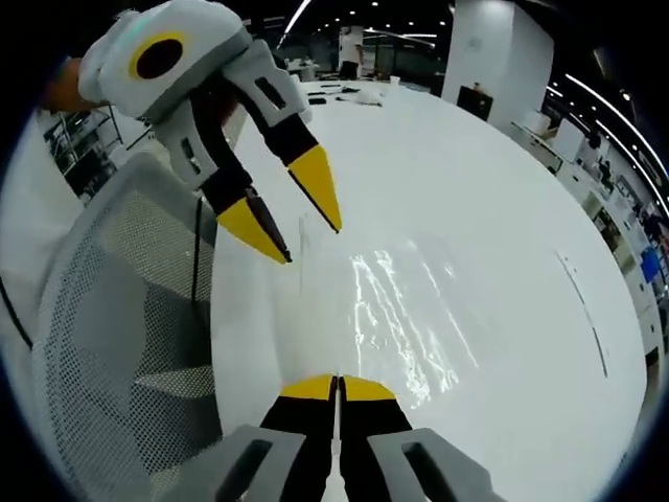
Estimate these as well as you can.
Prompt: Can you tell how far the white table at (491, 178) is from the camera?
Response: 39.7 cm

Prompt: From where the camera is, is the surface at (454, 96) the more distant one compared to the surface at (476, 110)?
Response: yes

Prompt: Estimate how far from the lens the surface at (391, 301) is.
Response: 22.1 cm

